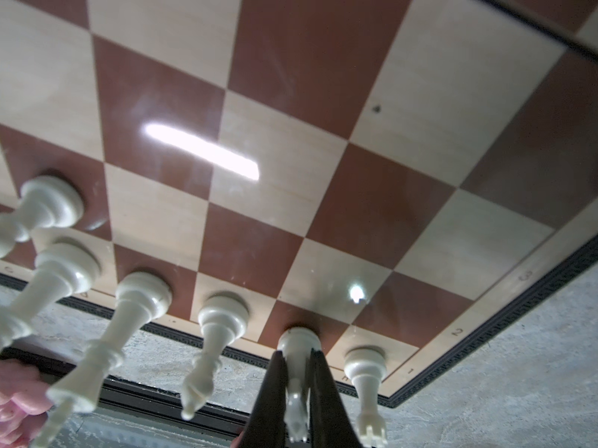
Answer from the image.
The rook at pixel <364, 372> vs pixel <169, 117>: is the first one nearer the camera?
Nope.
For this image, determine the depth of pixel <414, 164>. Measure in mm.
64
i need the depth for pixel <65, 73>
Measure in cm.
6.0
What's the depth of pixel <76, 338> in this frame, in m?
0.160
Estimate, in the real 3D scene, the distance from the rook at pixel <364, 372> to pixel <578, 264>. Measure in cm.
7.7
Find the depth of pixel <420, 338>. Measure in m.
0.101
